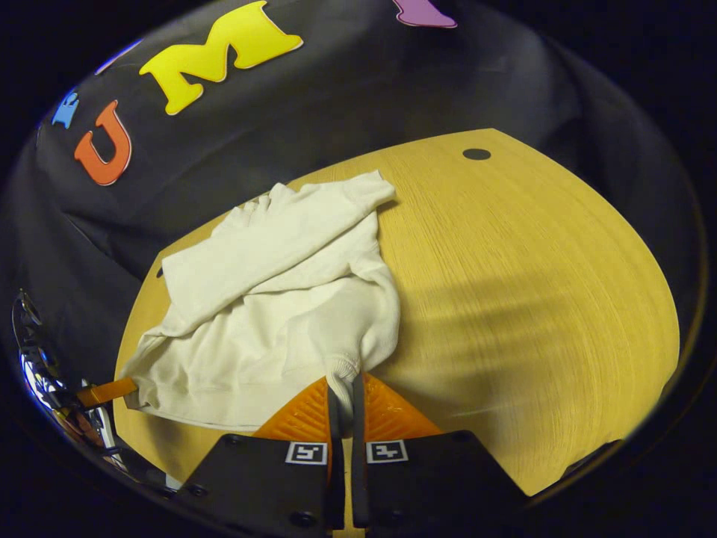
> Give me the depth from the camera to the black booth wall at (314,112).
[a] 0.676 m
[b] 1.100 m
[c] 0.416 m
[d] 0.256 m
c
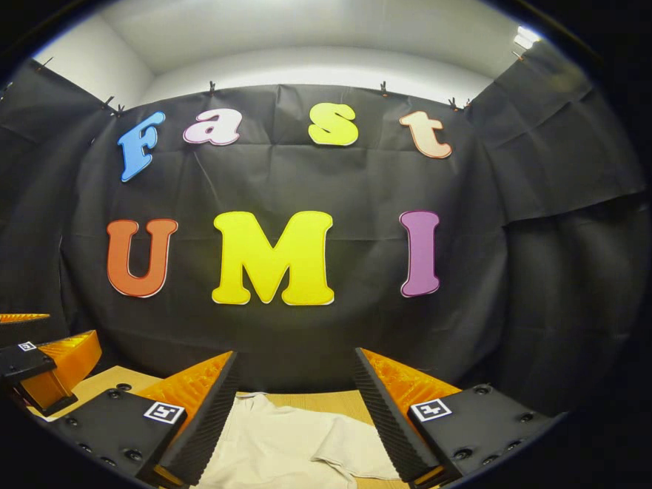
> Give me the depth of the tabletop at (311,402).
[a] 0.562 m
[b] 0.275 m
a
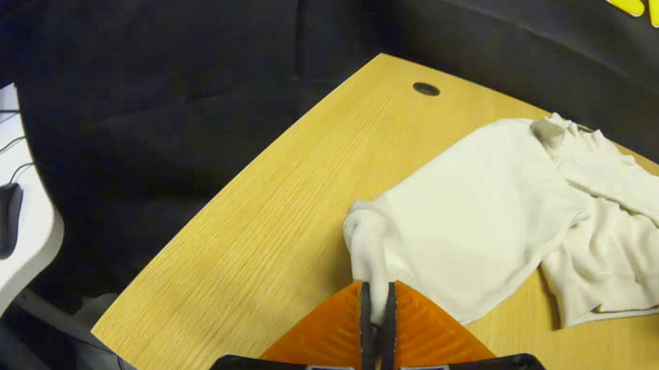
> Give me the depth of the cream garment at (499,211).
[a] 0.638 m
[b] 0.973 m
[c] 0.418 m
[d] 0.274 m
d
